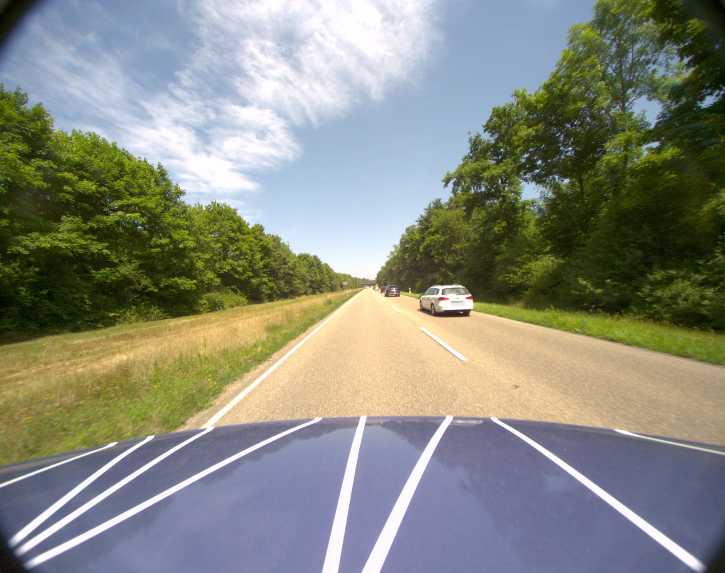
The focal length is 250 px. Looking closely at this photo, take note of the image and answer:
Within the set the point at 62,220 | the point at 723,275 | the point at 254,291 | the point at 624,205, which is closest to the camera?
the point at 723,275

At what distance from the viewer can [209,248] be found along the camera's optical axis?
2756 centimetres

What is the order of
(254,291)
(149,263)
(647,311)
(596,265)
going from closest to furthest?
(647,311) → (596,265) → (149,263) → (254,291)

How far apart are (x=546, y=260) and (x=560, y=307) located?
3678 millimetres

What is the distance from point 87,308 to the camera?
1521 cm

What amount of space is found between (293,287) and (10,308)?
38039 mm

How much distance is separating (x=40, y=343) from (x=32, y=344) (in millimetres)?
234

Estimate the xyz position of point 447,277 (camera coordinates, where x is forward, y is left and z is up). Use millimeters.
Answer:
(36679, -11967, 1678)

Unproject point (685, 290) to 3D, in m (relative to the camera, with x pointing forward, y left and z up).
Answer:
(7.51, -9.50, -0.04)

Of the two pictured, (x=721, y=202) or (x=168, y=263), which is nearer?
(x=721, y=202)

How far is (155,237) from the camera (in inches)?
751

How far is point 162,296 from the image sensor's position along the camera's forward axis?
80.8 feet

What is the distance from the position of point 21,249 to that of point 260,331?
12965 mm

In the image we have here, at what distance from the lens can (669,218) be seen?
907 cm

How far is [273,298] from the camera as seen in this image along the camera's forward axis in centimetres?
4536

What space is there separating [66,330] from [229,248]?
69.2 feet

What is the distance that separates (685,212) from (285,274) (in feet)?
165

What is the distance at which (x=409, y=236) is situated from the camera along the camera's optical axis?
59940 millimetres

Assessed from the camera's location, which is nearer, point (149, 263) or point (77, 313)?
point (77, 313)

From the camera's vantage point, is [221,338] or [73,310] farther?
[73,310]

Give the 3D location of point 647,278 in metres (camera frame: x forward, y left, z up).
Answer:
(9.04, -10.06, 0.39)

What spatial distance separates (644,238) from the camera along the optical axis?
973cm

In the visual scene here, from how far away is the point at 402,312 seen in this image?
15145 millimetres
